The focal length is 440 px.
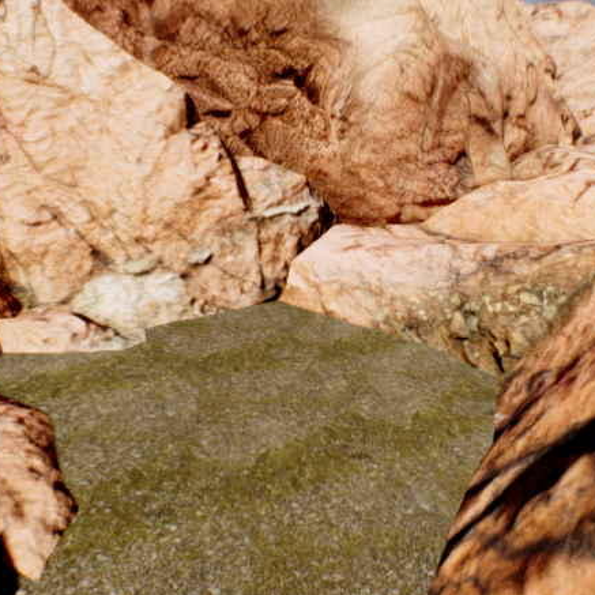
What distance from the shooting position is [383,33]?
12301 millimetres

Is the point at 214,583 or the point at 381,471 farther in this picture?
the point at 381,471

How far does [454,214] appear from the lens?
1432 centimetres

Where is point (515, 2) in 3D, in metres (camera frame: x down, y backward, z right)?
(-14.18, -18.39, 10.43)

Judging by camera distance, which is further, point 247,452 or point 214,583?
point 247,452

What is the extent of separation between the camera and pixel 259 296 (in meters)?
12.2

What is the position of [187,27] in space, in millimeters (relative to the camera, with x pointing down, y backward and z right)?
(-7628, -11998, -3076)

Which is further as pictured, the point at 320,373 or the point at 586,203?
the point at 586,203

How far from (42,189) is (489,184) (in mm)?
13529

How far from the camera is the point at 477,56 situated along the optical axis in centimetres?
1421

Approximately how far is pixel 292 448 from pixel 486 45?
58.6 ft

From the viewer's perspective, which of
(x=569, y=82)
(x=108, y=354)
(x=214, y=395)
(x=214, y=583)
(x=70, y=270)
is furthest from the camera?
(x=569, y=82)

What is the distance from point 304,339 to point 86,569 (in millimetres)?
6233

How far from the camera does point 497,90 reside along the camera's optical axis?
14.9 meters

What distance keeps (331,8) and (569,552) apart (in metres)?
14.3

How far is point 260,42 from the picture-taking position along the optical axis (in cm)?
1210

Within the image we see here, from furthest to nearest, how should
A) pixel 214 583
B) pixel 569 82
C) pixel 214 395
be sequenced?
pixel 569 82 > pixel 214 395 > pixel 214 583

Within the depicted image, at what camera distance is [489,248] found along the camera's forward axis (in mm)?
10270

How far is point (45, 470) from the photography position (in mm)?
6377

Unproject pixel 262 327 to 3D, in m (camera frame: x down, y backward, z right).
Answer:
(0.68, -11.05, -0.81)

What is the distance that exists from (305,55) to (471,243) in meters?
7.45

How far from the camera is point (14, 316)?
9.86m

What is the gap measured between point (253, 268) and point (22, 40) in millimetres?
8625
